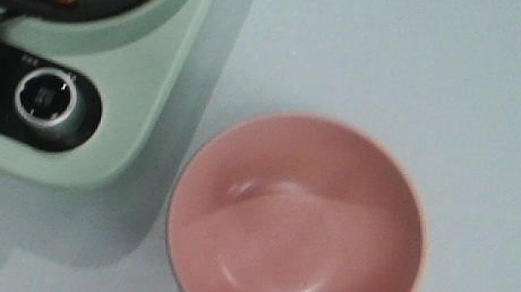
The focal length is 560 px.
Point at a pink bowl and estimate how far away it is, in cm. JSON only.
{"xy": [292, 206], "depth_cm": 33.2}
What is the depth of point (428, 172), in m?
0.355
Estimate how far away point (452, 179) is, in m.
0.354
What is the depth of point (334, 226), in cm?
32.5
